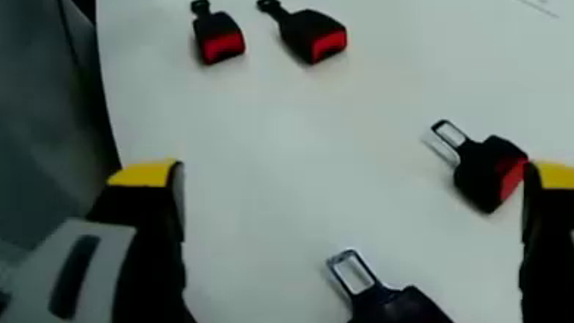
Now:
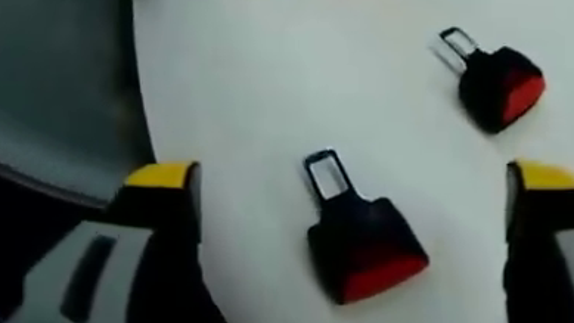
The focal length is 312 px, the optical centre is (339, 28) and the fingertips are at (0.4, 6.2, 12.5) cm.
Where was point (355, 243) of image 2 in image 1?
out of view
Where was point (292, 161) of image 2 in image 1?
[314, 264]
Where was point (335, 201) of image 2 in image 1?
[364, 295]
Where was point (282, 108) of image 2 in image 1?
[291, 211]
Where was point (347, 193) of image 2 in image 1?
[374, 287]
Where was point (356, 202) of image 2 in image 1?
[385, 293]
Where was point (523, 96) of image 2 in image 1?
[513, 177]
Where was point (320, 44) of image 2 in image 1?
[315, 141]
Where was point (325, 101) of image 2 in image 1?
[332, 200]
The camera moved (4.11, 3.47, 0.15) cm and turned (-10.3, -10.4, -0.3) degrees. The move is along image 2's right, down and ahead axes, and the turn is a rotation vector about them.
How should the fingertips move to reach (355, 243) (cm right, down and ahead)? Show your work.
Same point in image 1: out of view, so can't triangulate
Estimated depth: about 11.4 cm
Right of the camera: about 0.7 cm
Down from the camera: about 9.5 cm
Offset = (right, down, depth) - fingertips = (0.7, 9.5, 11.4) - (0.4, 6.2, 12.5) = (0.3, 3.3, -1.1) cm
Would the fingertips close on that exact spot? no
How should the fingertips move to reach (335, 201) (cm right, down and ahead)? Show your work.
Same point in image 1: (364, 295)
Lens distortion: too large to triangulate
Estimated depth: about 14.3 cm
Right of the camera: about -0.2 cm
Down from the camera: about 8.9 cm
Offset = (right, down, depth) - fingertips = (-0.2, 8.9, 14.3) - (0.4, 6.2, 12.5) = (-0.6, 2.7, 1.8) cm
Would the fingertips close on that exact spot? no
